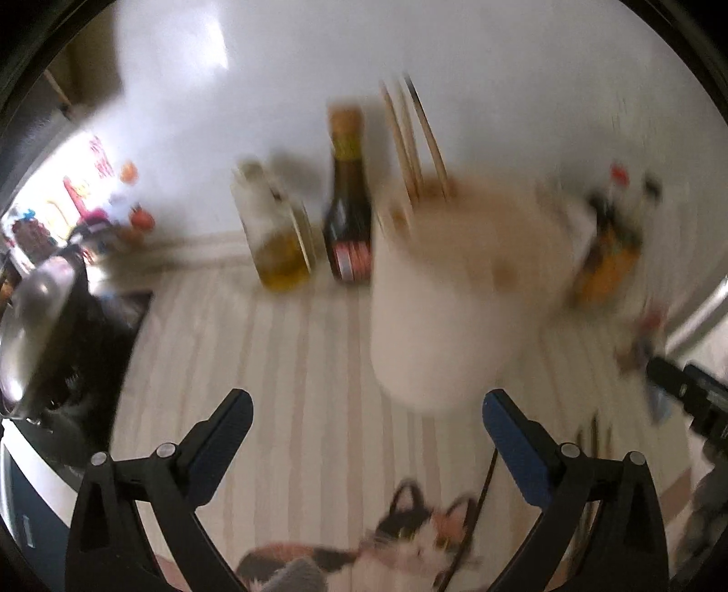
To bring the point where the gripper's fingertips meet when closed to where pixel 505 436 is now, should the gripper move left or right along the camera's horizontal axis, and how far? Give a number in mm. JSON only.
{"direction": "right", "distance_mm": 49}

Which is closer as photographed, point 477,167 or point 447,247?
point 447,247

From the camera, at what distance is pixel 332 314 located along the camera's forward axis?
369 mm

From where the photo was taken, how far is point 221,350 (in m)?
0.339

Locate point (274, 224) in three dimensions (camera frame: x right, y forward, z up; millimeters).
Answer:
(-109, 308, 99)

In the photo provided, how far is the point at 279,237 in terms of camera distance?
0.326 m

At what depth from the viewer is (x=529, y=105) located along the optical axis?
224mm

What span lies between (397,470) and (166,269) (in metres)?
0.513

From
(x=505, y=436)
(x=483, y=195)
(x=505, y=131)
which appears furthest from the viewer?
(x=505, y=131)

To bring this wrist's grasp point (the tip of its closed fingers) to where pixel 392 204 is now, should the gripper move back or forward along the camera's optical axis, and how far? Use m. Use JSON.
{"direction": "forward", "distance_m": 0.042}

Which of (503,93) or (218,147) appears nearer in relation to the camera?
(503,93)

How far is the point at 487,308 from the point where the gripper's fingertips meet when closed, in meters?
0.075

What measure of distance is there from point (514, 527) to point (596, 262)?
0.350 meters

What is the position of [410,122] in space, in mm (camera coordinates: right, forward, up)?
(50, 264, 211)

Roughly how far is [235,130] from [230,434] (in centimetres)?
34.0

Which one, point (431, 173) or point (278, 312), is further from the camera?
point (278, 312)

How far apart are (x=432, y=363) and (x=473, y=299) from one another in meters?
0.074

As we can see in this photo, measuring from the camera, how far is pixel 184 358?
0.331 meters

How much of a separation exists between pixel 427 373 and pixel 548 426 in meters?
0.211

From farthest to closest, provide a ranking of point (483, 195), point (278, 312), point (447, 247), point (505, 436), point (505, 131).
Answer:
point (278, 312), point (505, 131), point (483, 195), point (447, 247), point (505, 436)

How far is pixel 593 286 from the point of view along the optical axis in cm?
30.1

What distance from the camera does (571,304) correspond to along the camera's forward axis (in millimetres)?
352

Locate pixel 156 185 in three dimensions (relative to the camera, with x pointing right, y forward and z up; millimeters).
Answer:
(-322, 307, 189)

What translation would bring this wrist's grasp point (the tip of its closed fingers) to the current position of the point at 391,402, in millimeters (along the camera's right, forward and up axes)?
(29, 170, -71)

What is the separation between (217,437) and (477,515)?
286 millimetres

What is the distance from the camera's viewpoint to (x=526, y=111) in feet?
0.763

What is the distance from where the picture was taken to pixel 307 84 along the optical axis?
226 mm
